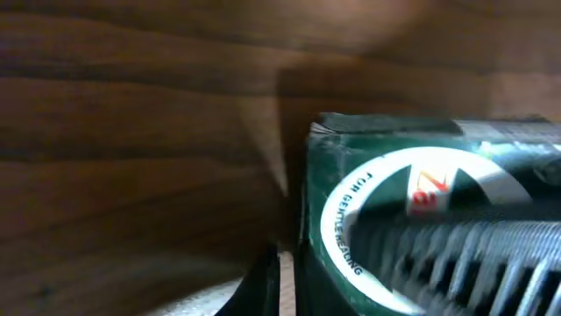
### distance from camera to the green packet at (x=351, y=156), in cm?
7.2 cm

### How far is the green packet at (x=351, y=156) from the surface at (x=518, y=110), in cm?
15.9 cm

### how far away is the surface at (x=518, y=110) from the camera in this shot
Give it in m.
0.169 m

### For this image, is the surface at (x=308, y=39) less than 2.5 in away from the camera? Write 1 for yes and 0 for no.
0

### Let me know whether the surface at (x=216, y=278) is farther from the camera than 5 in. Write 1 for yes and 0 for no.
0

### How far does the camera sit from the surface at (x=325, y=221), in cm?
7.8 cm

